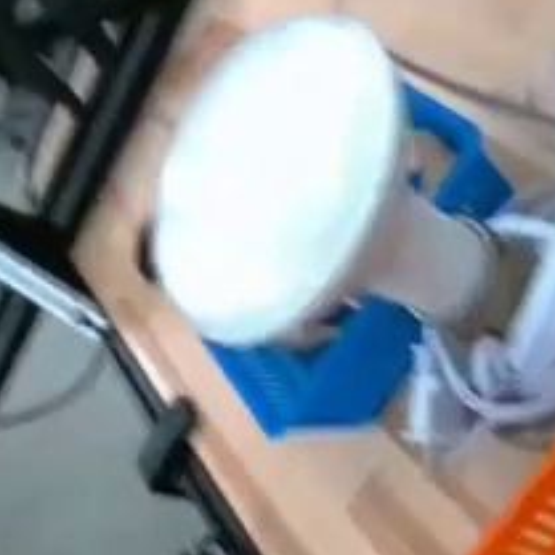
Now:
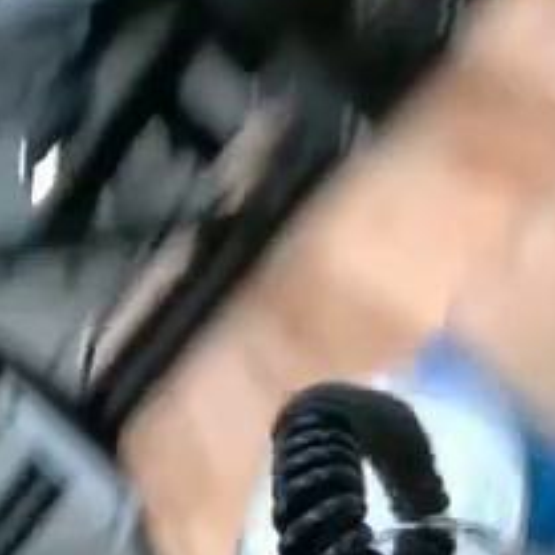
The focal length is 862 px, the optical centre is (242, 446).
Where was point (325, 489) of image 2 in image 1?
moved
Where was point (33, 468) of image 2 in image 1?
out of view
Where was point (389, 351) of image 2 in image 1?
hidden
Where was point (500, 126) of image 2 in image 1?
out of view
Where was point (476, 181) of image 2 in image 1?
out of view
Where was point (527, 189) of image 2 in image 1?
out of view
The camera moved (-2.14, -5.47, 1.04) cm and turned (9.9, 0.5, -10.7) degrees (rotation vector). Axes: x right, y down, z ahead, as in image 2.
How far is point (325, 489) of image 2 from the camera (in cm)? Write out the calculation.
In image 1: it moved, so can't triangulate
Estimated depth ≈ 9.7 cm
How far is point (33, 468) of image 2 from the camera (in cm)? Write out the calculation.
In image 1: out of view, so can't triangulate
Estimated depth ≈ 78.5 cm
